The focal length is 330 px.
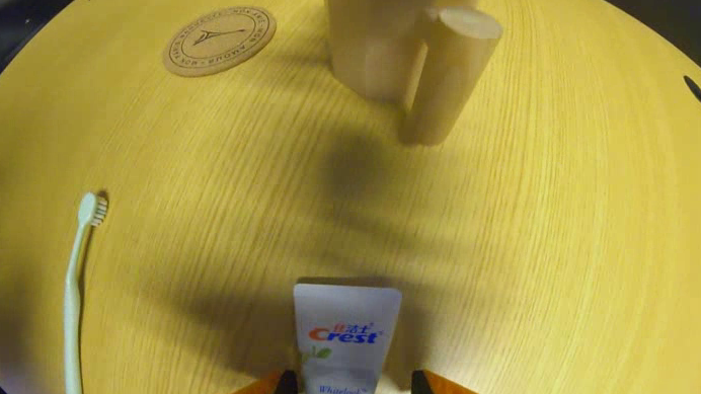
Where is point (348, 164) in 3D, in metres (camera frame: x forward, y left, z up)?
(0.170, 0.001, 0.019)

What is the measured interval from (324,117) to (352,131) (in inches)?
0.73

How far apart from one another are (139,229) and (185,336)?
0.076 meters

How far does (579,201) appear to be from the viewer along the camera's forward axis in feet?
0.527

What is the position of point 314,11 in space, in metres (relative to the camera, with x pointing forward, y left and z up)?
(0.217, 0.028, 0.167)

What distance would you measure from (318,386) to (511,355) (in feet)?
0.324

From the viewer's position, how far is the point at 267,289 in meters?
0.149

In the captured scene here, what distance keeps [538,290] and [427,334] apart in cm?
6.6

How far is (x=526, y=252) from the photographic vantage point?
15.1 cm

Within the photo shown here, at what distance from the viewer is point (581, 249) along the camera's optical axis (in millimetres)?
151

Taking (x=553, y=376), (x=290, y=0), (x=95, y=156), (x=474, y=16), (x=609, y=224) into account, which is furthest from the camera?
(x=290, y=0)

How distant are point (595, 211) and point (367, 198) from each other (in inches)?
5.58

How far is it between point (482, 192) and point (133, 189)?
205 mm

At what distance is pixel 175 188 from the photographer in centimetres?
16.9

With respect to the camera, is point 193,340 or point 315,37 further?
point 315,37

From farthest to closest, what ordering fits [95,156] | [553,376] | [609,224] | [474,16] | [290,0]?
1. [290,0]
2. [95,156]
3. [609,224]
4. [553,376]
5. [474,16]

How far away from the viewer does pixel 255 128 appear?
0.590 feet

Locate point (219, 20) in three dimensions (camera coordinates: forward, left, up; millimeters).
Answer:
(217, 107, 170)

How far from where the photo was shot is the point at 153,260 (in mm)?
154

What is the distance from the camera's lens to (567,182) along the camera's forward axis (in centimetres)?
16.5

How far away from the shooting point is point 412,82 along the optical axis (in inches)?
6.46

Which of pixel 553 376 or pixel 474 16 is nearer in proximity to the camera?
pixel 474 16
